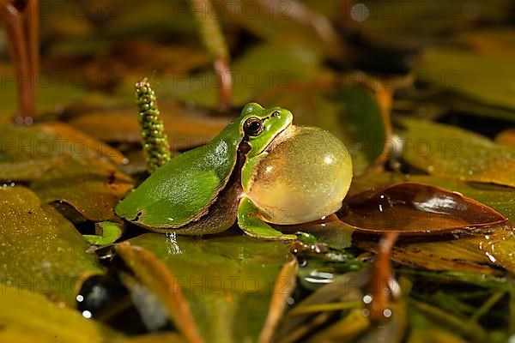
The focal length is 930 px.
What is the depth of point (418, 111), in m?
0.265
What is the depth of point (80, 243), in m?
0.184
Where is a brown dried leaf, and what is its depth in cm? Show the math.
Pixel: (415, 211)
Endpoints: (343, 209), (506, 219)
Span in pixels = sqrt((506 - 343)^2 + (219 - 209)^2) = 163 px
True span ≈ 3.3 cm
Distance from the camera = focal length * true span / span in pixels = 930 * 3.3 / 163 = 18.8 cm
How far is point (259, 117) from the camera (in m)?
0.182
